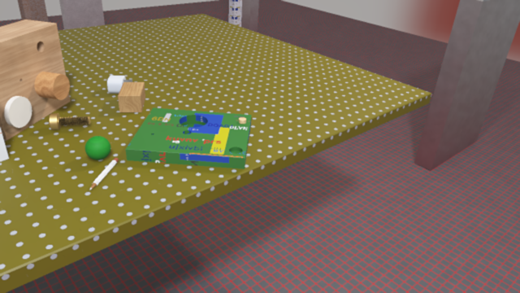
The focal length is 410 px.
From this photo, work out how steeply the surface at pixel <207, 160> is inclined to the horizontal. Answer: 90°.
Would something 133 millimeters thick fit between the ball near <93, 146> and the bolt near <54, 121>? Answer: Nope.
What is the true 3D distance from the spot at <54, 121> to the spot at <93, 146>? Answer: 143 millimeters.
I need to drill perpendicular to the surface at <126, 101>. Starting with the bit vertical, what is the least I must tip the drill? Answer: 90°.
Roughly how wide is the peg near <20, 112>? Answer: 55 millimeters.
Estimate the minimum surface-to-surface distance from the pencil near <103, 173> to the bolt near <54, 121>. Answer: 132 millimeters.
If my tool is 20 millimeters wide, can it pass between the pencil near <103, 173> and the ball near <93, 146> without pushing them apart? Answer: Nope.
